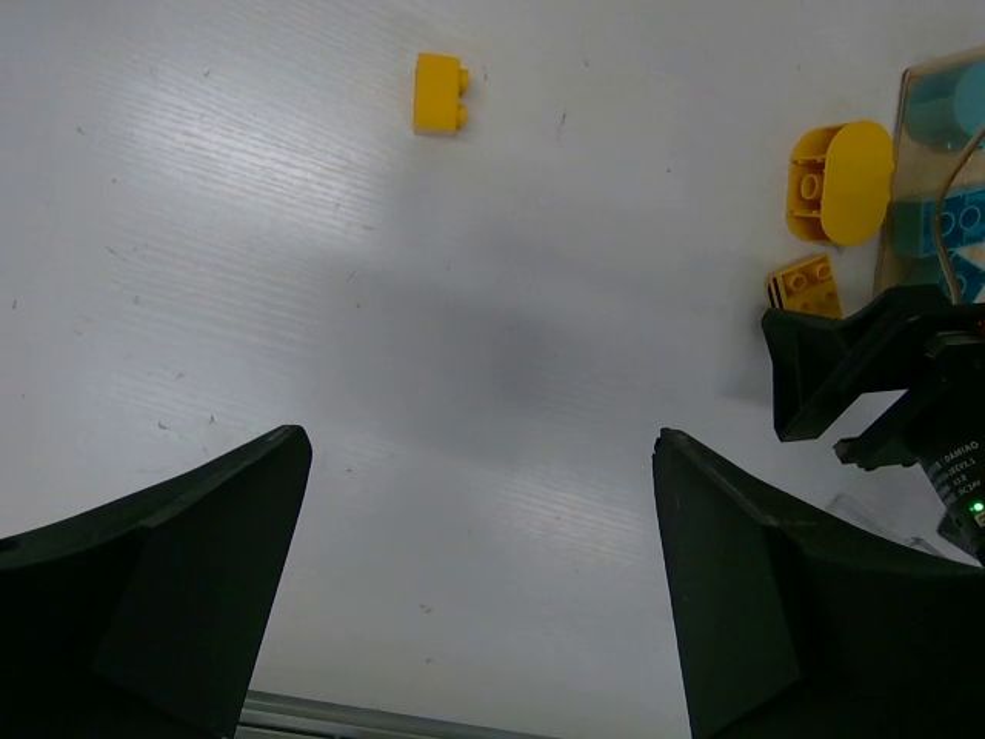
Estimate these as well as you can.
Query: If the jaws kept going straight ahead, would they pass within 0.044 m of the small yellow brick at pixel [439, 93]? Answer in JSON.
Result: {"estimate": true}
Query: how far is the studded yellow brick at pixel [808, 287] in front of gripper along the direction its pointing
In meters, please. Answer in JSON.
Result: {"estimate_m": 0.176}
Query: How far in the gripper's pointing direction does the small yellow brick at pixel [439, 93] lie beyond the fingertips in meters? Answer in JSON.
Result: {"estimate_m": 0.189}
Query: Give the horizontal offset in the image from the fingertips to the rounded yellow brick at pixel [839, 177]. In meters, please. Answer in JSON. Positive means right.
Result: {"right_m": 0.185}
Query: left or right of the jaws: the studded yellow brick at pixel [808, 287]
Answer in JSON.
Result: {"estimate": "right"}
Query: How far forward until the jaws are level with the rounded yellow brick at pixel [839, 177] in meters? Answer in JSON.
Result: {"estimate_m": 0.197}
